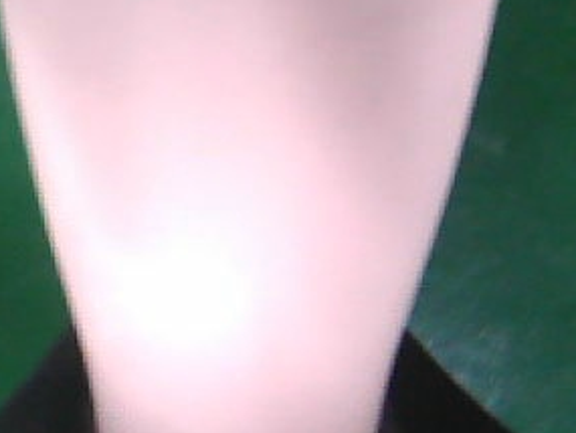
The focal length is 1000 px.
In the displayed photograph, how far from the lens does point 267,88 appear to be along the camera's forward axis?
0.080 meters

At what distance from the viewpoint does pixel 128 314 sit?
0.247 ft

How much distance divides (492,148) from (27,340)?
0.260 ft

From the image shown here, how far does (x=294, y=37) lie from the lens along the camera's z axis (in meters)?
0.079

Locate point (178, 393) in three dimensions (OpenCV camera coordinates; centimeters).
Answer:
(-0.9, 1.5, 8.6)

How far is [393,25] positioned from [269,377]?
0.104ft

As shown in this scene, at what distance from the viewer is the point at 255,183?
8.2 cm

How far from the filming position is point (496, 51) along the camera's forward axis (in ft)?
0.470

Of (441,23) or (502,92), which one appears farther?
(502,92)

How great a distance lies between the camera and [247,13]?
0.255 feet

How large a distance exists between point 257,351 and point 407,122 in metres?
0.024

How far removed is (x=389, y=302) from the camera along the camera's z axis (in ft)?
0.288

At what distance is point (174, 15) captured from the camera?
0.078 m

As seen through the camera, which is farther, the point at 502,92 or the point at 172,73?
the point at 502,92

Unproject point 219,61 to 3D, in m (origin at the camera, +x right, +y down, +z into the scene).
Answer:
(-0.005, -0.012, 0.079)

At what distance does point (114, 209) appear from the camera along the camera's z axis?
0.274 feet

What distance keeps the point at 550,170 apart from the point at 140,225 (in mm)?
87

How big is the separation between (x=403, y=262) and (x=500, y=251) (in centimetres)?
7.4

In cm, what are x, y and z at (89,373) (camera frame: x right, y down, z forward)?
(-1.8, 1.4, 9.3)

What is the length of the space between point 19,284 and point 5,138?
0.98 inches
